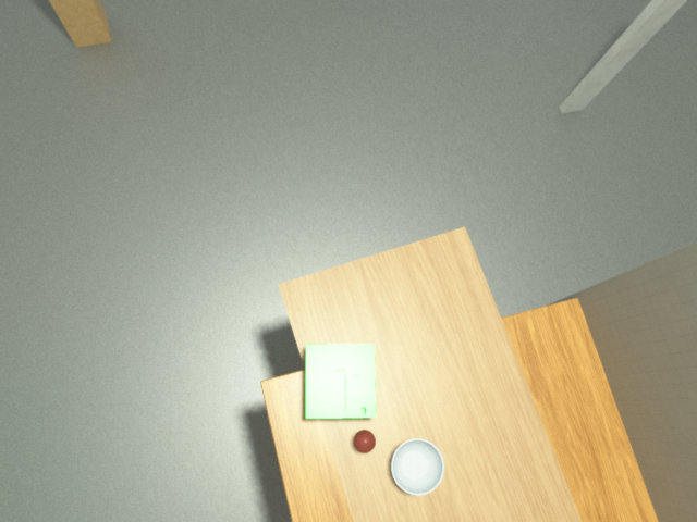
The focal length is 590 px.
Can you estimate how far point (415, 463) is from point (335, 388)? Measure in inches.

Roughly 8 in

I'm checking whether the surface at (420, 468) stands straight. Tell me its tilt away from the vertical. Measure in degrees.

Roughly 89°

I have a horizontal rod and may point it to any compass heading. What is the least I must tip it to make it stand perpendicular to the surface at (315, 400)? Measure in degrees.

Roughly 90°

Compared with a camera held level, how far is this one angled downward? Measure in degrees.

Roughly 75°

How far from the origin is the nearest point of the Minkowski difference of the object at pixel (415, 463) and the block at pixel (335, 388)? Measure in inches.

Roughly 3 in

